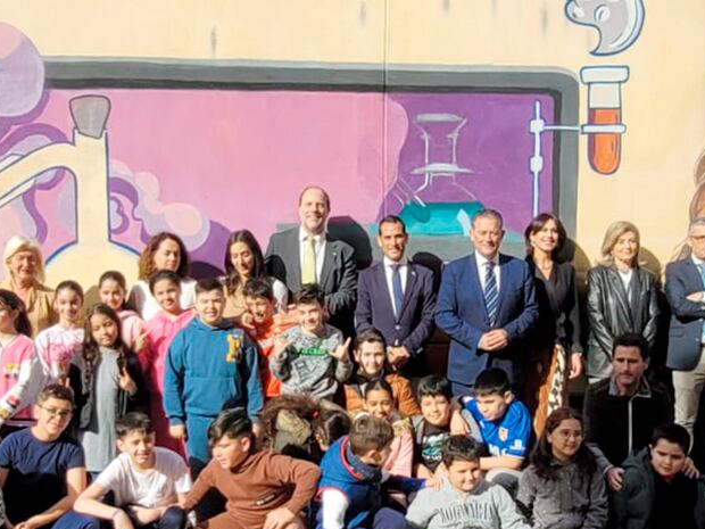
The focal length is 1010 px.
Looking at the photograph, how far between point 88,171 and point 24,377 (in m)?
1.89

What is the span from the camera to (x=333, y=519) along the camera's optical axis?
16.8 feet

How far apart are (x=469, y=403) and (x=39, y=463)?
241cm

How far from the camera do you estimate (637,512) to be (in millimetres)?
5132

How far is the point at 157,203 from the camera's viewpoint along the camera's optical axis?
7.09 meters

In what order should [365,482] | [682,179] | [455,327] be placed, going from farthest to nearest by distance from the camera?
[682,179], [455,327], [365,482]

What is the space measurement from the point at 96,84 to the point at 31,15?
64cm

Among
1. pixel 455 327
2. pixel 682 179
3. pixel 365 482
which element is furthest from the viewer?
pixel 682 179

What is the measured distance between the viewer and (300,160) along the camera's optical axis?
283 inches

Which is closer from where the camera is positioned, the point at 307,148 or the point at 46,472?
the point at 46,472

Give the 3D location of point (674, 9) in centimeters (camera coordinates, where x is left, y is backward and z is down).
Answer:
(-235, -754, -185)

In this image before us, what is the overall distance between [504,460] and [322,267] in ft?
5.91

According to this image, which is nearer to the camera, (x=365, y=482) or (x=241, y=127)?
(x=365, y=482)

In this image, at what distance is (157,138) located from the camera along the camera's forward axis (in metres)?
7.11

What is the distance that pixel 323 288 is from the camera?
256 inches

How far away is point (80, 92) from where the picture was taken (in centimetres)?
707

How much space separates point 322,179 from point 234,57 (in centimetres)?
104

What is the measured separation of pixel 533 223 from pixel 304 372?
186 cm

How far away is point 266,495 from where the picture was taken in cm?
526

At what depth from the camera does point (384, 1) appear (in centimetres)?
727

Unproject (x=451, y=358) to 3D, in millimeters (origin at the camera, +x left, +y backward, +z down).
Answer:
(-621, -6349, 595)

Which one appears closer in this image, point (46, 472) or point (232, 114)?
point (46, 472)

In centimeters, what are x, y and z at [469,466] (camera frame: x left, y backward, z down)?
(-58, -500, 101)
